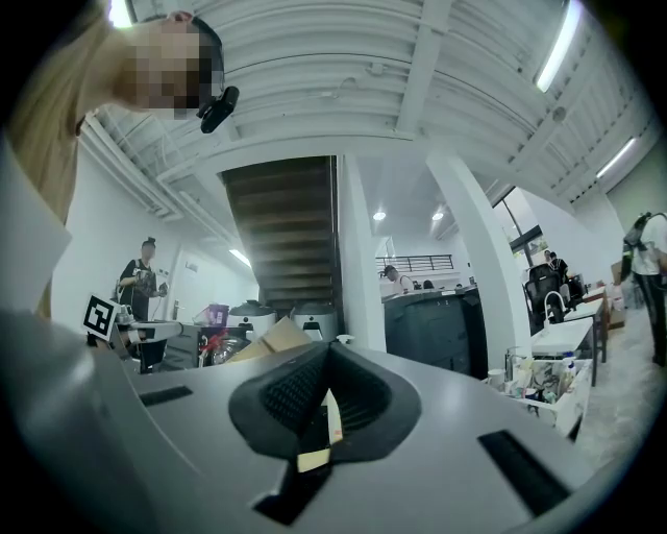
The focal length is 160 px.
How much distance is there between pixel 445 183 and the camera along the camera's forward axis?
115.9 cm

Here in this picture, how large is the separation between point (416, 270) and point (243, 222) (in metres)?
6.746

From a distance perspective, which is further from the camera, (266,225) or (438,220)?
(438,220)

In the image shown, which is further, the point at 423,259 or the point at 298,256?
the point at 423,259

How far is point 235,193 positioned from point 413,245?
267.87 inches

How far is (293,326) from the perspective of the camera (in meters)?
1.027

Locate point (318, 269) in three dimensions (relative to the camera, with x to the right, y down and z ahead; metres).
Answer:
(-0.219, 0.072, 2.464)

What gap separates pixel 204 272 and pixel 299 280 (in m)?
2.125

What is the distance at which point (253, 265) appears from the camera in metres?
2.354

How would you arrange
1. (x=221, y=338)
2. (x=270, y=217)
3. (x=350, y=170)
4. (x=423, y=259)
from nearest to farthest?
(x=221, y=338) → (x=350, y=170) → (x=270, y=217) → (x=423, y=259)

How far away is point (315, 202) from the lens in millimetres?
1876

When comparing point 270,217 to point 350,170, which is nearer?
point 350,170

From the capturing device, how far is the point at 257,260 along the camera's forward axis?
229.5 centimetres

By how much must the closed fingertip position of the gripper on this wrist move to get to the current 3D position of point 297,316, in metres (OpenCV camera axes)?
(-0.376, 0.515, 1.563)

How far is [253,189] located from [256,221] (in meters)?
0.418

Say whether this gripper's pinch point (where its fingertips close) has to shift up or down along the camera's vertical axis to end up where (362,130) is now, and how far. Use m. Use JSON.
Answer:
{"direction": "up", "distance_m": 1.267}

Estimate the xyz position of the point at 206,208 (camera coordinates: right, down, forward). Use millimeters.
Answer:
(-1891, -860, 1935)

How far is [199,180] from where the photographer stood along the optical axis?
142.1cm

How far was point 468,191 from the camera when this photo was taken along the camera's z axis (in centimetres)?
92.7

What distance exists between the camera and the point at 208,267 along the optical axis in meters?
2.917

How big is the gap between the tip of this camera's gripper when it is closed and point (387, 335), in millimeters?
1111

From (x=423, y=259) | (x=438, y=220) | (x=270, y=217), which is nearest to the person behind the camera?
(x=270, y=217)

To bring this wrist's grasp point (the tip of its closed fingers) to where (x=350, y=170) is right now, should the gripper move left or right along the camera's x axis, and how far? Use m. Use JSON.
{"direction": "right", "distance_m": 0.169}

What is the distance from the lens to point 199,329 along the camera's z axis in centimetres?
75.8

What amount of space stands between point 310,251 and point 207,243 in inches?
88.24

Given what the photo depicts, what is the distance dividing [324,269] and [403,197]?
10.134ft

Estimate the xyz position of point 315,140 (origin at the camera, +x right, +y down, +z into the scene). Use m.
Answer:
(-0.155, -1.141, 1.217)
